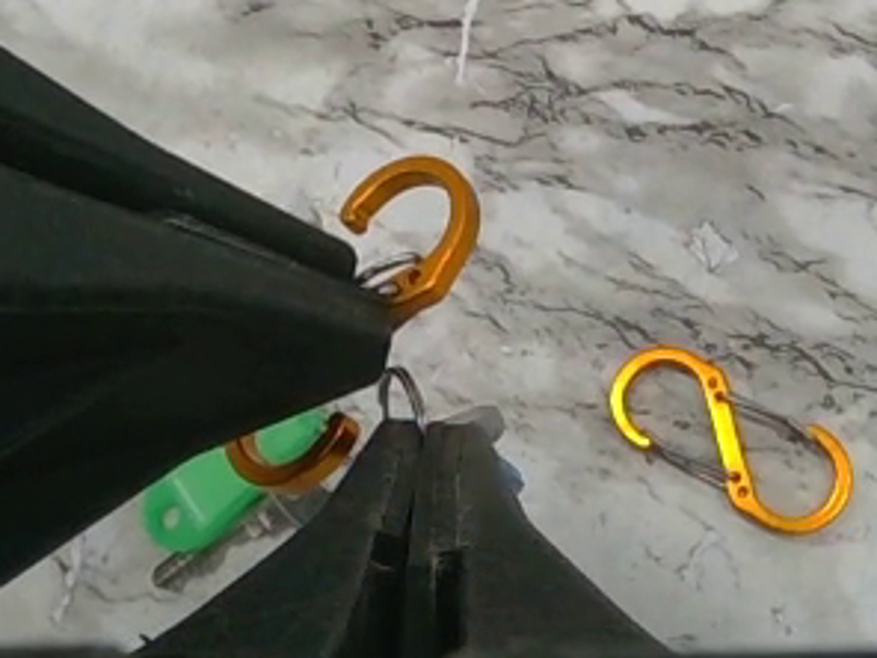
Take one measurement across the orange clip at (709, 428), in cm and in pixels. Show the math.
Real span ≈ 5.1 cm
Endpoints: (617, 375), (842, 506)
Apparent span = sqrt((842 - 617)^2 + (506 - 375)^2) = 260 px
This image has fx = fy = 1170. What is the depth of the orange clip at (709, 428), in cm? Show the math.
Distance = focal length * real span / apparent span = 1170 * 5.1 / 260 = 22.9 cm
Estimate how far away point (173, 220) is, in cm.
12.2
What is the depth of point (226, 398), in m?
0.140
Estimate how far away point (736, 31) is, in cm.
26.3
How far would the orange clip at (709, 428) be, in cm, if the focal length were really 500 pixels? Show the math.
Distance = focal length * real span / apparent span = 500 * 5.1 / 260 = 9.8 cm
